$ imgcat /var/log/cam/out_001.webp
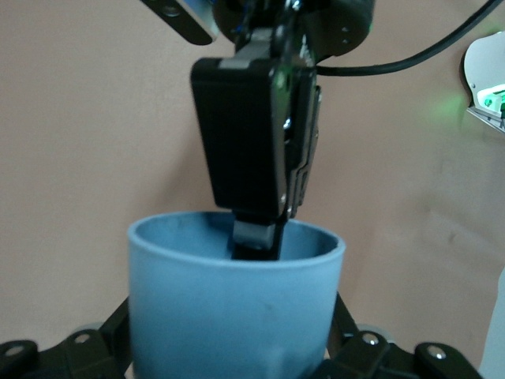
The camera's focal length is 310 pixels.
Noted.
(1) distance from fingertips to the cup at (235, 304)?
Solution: Around 8.0 centimeters
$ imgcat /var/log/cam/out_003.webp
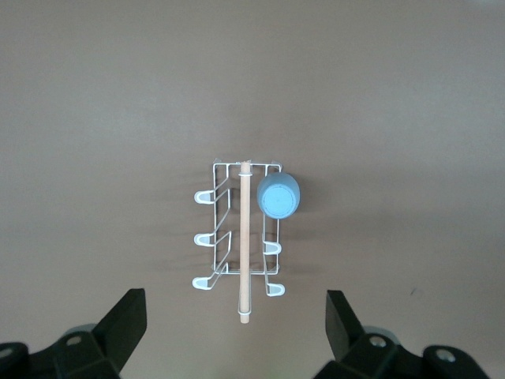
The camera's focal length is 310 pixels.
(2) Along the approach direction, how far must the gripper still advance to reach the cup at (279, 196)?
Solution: Around 29.4 centimeters
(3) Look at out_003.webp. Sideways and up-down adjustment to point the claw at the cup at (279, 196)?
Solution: 4.6 centimeters to the right, 3.2 centimeters up
